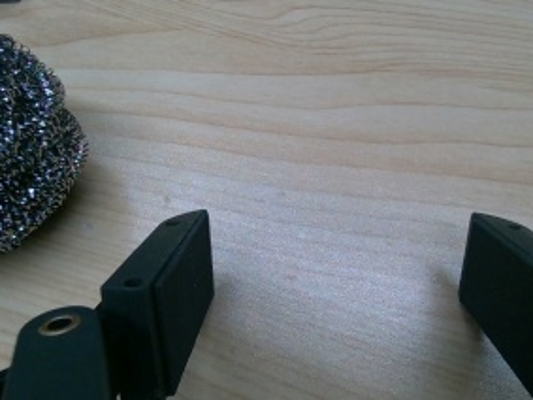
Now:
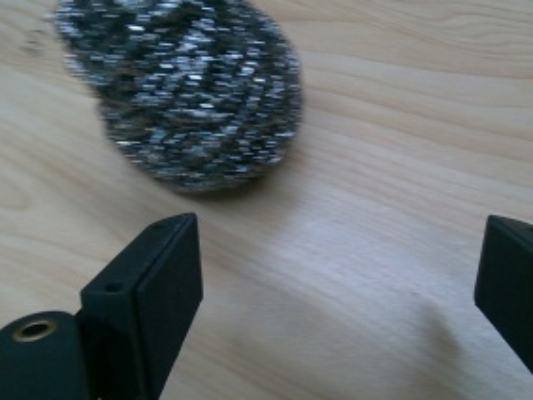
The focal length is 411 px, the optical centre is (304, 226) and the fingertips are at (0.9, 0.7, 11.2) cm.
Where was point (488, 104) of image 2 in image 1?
[324, 107]
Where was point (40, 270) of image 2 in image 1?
out of view
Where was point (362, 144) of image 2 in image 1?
[179, 172]
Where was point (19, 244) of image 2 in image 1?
out of view
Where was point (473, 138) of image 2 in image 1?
[306, 148]
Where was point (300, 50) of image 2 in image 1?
[108, 71]
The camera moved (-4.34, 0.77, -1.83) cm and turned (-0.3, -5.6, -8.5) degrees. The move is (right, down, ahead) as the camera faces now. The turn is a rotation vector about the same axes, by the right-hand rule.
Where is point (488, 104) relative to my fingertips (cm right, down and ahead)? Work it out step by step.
In image 1: (324, 107)
Lens distortion: small
With the camera's turn undone = (324, 107) rotated by (0.3, 5.6, 8.5) degrees = (382, 111)
Disparity in x = 382 - 488 = -106 px
Pixels from centre = 382 - 304 = 78 px
Depth = (focal length * move right - pixels from centre * move ahead) / disparity = (411 * (-4.34) - 78 * (-1.83)) / (-106) = (-1783.74 - (-142.74)) / (-106) = -1641 / (-106) = 15.5 cm
Right of the camera = (x - centre x) * depth / focal length = (488 - 304) * 15.5 / 411 = 6.9 cm
Down from the camera = (y - centre y) * depth / focal length = (104 - 226) * 15.5 / 411 = -4.6 cm
From the fingertips = (right, down, depth) - fingertips = (6.9, -4.6, 15.5) - (0.9, 0.7, 11.2) = (6.0, -5.3, 4.3) cm
If I closed now, would that point be between the fingertips? no
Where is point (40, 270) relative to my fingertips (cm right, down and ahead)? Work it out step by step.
In image 1: out of view, so can't triangulate
Depth: about 12.4 cm
Right of the camera = (x - centre x) * depth / focal length = (40 - 304) * 12.4 / 411 = -8.0 cm
Down from the camera = (y - centre y) * depth / focal length = (270 - 226) * 12.4 / 411 = 1.3 cm
From the fingertips = (right, down, depth) - fingertips = (-8.0, 1.3, 12.4) - (0.9, 0.7, 11.2) = (-8.9, 0.6, 1.2) cm
If I closed now, would that point be between the fingertips? no
